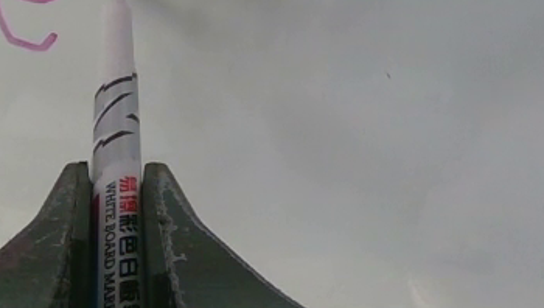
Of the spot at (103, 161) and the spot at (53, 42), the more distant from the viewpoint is the spot at (53, 42).
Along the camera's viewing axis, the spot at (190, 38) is 187 mm out.
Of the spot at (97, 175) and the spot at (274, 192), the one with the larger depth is the spot at (274, 192).
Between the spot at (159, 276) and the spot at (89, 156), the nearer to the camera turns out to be the spot at (159, 276).
